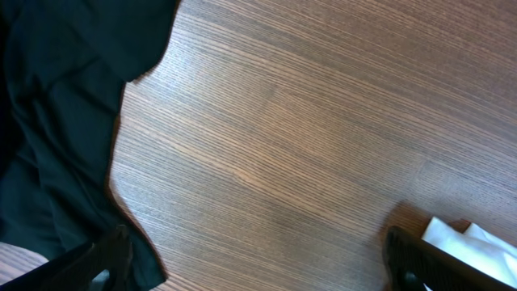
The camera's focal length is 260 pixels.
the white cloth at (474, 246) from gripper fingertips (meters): 0.292
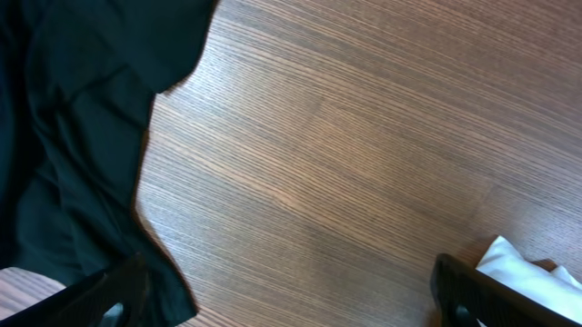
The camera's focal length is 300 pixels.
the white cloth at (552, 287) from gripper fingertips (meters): 0.300
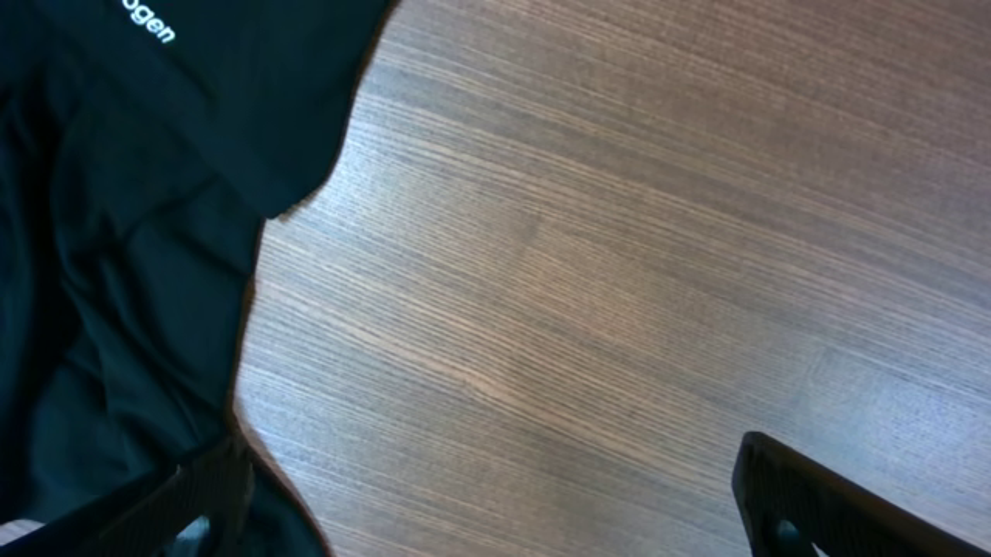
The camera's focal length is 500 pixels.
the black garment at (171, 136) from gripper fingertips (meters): 0.243
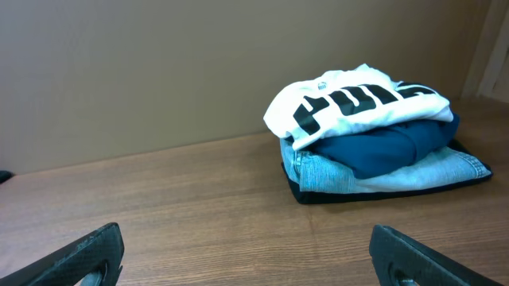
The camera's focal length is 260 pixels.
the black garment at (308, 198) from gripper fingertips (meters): 0.291
